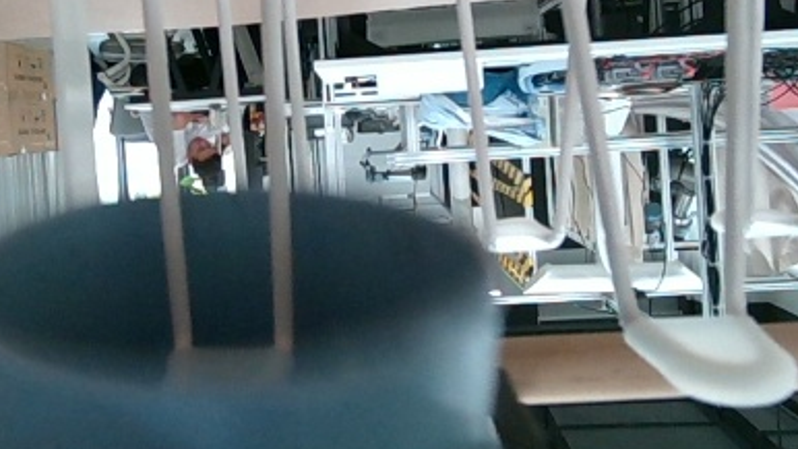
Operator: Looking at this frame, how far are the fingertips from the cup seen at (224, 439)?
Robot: 3.4 inches
